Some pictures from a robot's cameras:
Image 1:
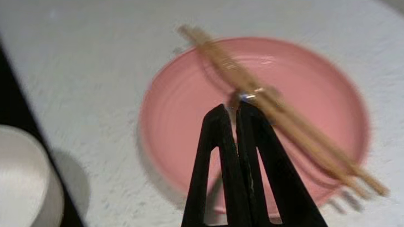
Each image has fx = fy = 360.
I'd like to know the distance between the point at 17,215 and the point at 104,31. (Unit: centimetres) 24.2
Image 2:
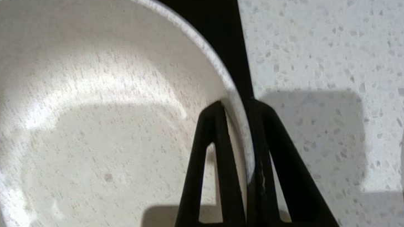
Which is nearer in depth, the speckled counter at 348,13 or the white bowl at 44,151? white bowl
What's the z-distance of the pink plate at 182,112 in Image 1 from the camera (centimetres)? 34.4
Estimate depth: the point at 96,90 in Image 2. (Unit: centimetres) 16.0
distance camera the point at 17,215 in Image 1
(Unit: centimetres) 27.3
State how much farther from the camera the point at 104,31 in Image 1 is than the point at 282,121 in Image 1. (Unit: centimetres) 11.3
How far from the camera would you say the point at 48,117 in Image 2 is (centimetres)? 15.9
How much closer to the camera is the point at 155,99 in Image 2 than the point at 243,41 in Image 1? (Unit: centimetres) 23.0
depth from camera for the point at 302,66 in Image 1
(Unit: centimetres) 36.6
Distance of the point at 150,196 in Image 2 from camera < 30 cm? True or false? true
